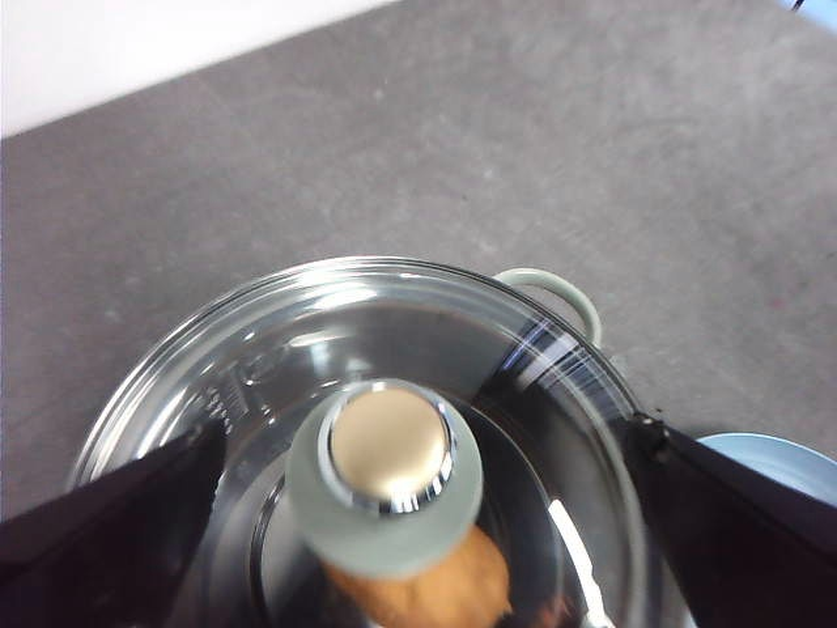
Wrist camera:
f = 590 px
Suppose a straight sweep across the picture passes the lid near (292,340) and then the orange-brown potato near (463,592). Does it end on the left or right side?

right

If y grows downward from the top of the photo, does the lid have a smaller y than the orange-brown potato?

yes

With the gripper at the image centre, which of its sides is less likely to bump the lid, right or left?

right

